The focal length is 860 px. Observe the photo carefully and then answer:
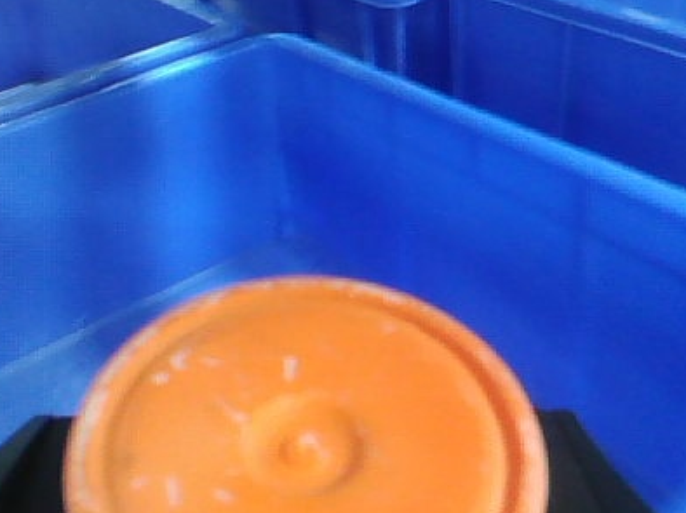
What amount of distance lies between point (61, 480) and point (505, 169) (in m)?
0.361

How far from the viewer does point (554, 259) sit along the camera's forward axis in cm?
43.4

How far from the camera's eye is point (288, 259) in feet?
2.034

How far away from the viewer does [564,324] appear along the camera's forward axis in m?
0.446

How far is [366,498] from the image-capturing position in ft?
0.273

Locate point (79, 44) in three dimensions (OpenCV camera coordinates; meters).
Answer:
(-0.250, -0.202, 0.799)

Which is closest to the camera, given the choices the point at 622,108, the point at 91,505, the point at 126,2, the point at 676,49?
the point at 91,505

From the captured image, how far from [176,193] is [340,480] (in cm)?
50.5

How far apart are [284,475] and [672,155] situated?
0.515 meters

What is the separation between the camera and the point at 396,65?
0.689 m

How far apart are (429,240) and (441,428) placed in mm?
424

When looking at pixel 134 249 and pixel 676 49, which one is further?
pixel 134 249

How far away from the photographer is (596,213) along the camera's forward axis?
15.78 inches

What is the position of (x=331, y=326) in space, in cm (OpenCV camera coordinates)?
(-0.1, 0.8, 9.9)

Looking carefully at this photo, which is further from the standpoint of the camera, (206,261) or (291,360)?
(206,261)

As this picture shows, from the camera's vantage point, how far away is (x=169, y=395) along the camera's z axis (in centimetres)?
9.2

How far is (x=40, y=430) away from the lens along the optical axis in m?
0.105
